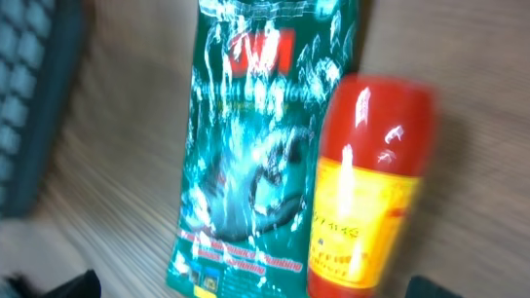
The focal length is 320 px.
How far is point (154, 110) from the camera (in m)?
0.324
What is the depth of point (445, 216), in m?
0.204
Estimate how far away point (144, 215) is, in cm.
33.1
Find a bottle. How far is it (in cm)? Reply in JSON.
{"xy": [379, 121], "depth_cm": 16.9}
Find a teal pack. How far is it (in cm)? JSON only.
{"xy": [276, 45], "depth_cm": 24.4}
